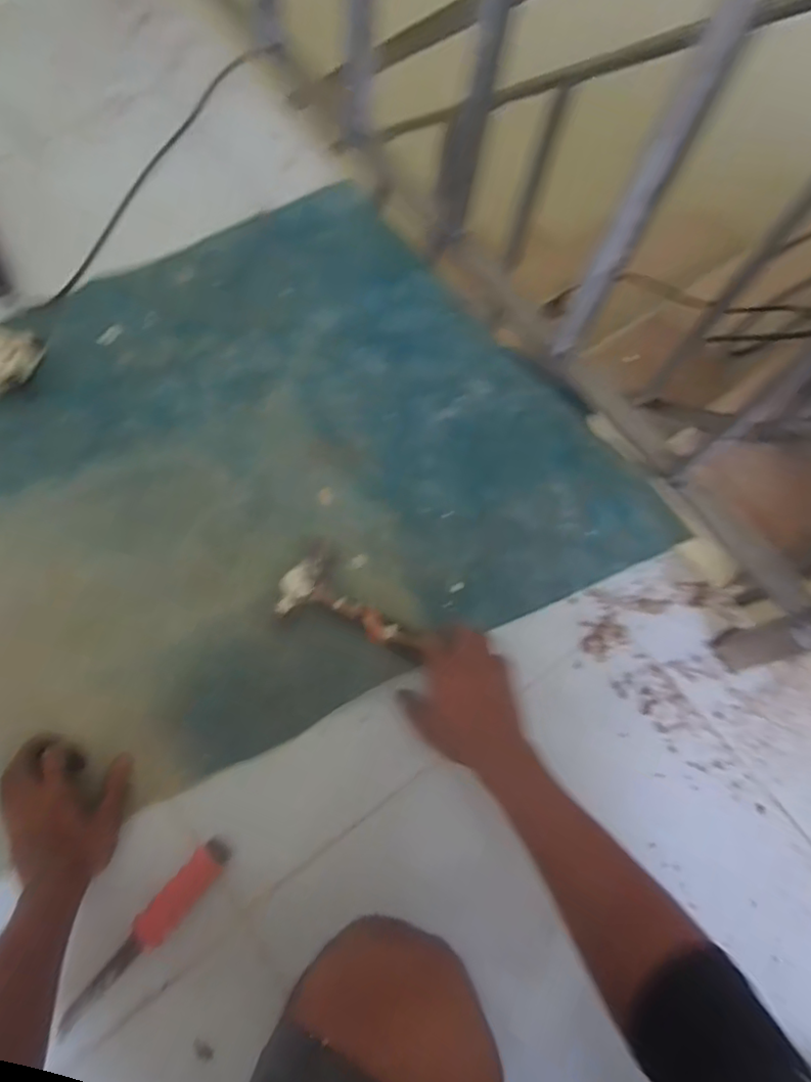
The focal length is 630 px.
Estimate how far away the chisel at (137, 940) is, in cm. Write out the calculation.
Endpoints: (226, 844), (57, 1033)
Actual size ≈ 23.9 cm
Size in the image = √((226 − 57)² + (1033 − 844)²) = 254 px
Depth = focal length × actual size ÷ size in the image = 630 × 23.9 ÷ 254 = 59.3 cm
